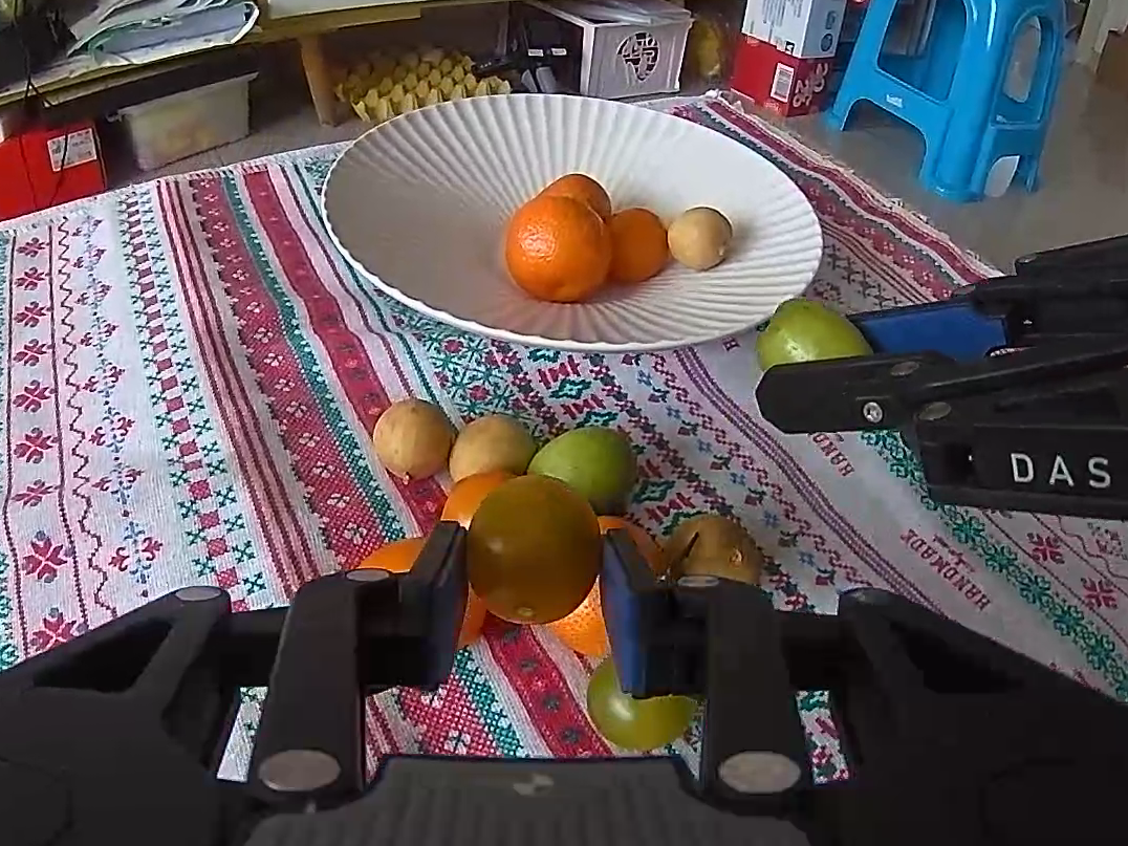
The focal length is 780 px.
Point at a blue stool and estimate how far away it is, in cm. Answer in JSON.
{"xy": [982, 22], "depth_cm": 110.0}
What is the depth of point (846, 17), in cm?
137.5
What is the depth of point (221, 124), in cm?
112.5
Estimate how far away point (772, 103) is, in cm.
145.6
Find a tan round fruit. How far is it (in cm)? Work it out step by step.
Position in the image: (697, 235)
Edge pixels: (667, 238), (732, 238)
Size in the image = 732 − 667 = 65 px
Actual size ≈ 2.7 cm
Depth = focal length × actual size ÷ size in the image = 780 × 2.7 ÷ 65 = 32.4 cm
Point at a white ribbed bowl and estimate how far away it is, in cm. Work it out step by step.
Position in the image: (417, 202)
Edge pixels: (325, 189), (820, 255)
Size in the image = √((820 − 325)² + (255 − 189)²) = 499 px
Actual size ≈ 20.6 cm
Depth = focal length × actual size ÷ size in the image = 780 × 20.6 ÷ 499 = 32.2 cm
